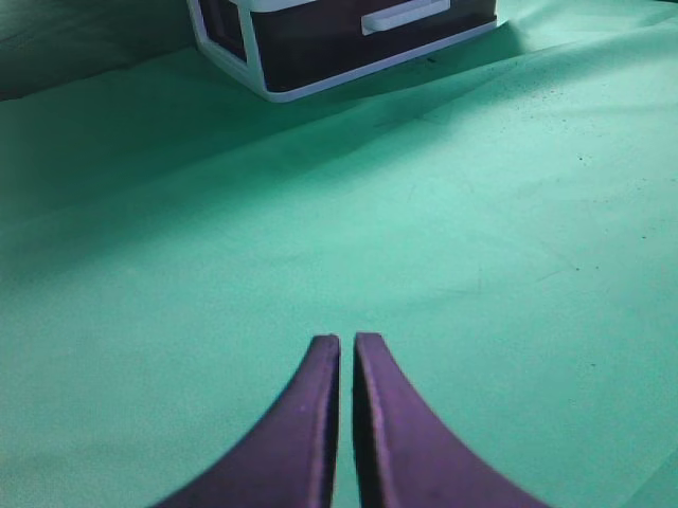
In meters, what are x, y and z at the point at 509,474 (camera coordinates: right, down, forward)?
(0.077, 0.108, 0.238)

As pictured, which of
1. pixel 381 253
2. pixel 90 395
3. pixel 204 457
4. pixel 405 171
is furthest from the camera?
pixel 405 171

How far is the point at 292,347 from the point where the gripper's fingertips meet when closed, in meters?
0.187

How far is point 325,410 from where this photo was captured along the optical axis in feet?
0.276

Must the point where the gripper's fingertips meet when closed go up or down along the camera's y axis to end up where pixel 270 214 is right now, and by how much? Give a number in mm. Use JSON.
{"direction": "up", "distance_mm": 49}

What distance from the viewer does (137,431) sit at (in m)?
0.268

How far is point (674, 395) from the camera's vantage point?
264 millimetres

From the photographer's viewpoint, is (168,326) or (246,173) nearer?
(168,326)

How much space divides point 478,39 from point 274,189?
382mm

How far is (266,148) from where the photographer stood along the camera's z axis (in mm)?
481

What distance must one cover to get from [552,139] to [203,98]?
364mm

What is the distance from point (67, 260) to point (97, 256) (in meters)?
0.021

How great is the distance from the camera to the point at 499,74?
1.825ft

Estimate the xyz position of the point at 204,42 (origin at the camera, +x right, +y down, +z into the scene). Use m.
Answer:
(-0.176, -0.254, 0.687)

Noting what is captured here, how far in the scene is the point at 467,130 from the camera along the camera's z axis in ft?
1.586

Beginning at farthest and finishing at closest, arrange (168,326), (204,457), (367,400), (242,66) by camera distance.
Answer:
(242,66) → (168,326) → (204,457) → (367,400)

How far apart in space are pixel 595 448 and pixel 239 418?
0.172 metres

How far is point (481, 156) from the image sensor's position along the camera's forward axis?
449 millimetres

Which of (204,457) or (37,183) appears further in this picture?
(37,183)

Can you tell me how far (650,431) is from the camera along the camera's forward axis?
0.819 feet

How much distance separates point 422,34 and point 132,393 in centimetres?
51.1

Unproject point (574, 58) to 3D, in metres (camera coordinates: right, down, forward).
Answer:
(0.258, -0.195, 0.576)

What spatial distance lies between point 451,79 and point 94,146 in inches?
14.24

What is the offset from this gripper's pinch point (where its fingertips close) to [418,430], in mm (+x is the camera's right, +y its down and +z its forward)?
(10, -3, -42)

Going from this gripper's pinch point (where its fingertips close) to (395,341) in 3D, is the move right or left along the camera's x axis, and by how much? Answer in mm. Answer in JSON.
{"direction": "right", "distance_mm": 30}

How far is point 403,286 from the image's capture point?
1.098ft
